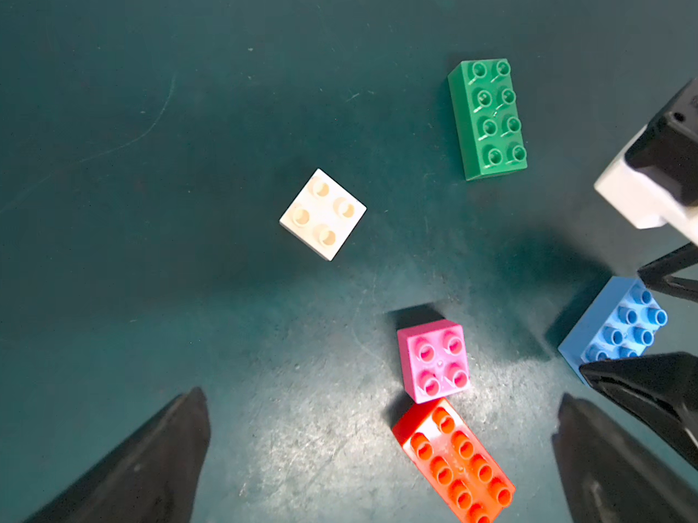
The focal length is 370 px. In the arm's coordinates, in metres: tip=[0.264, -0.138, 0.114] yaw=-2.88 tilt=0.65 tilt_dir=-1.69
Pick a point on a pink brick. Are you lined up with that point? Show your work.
Pink brick: at (434, 359)
Spot straight below the gripper: (330, 341)
Error right in the picture ≈ 0.050 m
Error up in the picture ≈ -0.007 m
Picture right, in the arm's axes = (cos(yaw), sin(yaw)) = (cos(-2.88), sin(-2.88)) = (-0.966, -0.259)
Picture up, in the arm's axes = (-sin(yaw), cos(yaw)) = (0.259, -0.966)
Move = error right × picture right + error up × picture up = 0.050 × (-0.966, -0.259) + (-0.007) × (0.259, -0.966) = (-0.050, -0.006) m
New position = tip + move = (0.264, -0.138) + (-0.050, -0.006) = (0.214, -0.144) m
Distance to move = √((-0.050)² + (-0.006)²) = 0.050 m
Lined up (within 0.02 m)? 0.050 ≥ 0.02, so no
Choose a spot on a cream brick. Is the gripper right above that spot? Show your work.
Cream brick: at (322, 213)
Spot straight below the gripper: (330, 341)
Error right in the picture ≈ -0.007 m
Error up in the picture ≈ 0.062 m
Picture right, in the arm's axes = (cos(yaw), sin(yaw)) = (cos(-2.88), sin(-2.88)) = (-0.966, -0.259)
Picture up, in the arm's axes = (-sin(yaw), cos(yaw)) = (0.259, -0.966)
Move = error right × picture right + error up × picture up = -0.007 × (-0.966, -0.259) + 0.062 × (0.259, -0.966) = (0.023, -0.058) m
New position = tip + move = (0.264, -0.138) + (0.023, -0.058) = (0.287, -0.196) m
Distance to move = √(0.023² + (-0.058)²) = 0.062 m
Lined up (within 0.02 m)? 0.062 ≥ 0.02, so no
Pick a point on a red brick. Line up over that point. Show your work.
Red brick: at (455, 469)
Spot straight below the gripper: (330, 341)
Error right in the picture ≈ 0.062 m
Error up in the picture ≈ -0.060 m
Picture right, in the arm's axes = (cos(yaw), sin(yaw)) = (cos(-2.88), sin(-2.88)) = (-0.966, -0.259)
Picture up, in the arm's axes = (-sin(yaw), cos(yaw)) = (0.259, -0.966)
Move = error right × picture right + error up × picture up = 0.062 × (-0.966, -0.259) + (-0.060) × (0.259, -0.966) = (-0.075, 0.042) m
New position = tip + move = (0.264, -0.138) + (-0.075, 0.042) = (0.189, -0.096) m
Distance to move = √((-0.075)² + 0.042²) = 0.086 m
Lined up before moving (within 0.02 m)? 0.086 ≥ 0.02, so no
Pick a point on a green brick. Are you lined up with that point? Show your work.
Green brick: at (488, 118)
Spot straight below the gripper: (330, 341)
Error right in the picture ≈ 0.086 m
Error up in the picture ≈ 0.116 m
Picture right, in the arm's axes = (cos(yaw), sin(yaw)) = (cos(-2.88), sin(-2.88)) = (-0.966, -0.259)
Picture up, in the arm's axes = (-sin(yaw), cos(yaw)) = (0.259, -0.966)
Move = error right × picture right + error up × picture up = 0.086 × (-0.966, -0.259) + 0.116 × (0.259, -0.966) = (-0.053, -0.134) m
New position = tip + move = (0.264, -0.138) + (-0.053, -0.134) = (0.211, -0.272) m
Distance to move = √((-0.053)² + (-0.134)²) = 0.144 m
Lined up (within 0.02 m)? 0.144 ≥ 0.02, so no
